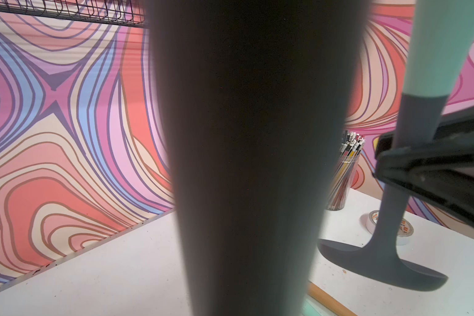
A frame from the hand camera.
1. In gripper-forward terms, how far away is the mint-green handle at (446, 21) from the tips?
0.8 inches
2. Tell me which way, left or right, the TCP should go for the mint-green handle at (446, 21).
Right
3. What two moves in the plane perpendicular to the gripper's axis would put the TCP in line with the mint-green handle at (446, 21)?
Right 2.7 inches and up 4.0 inches
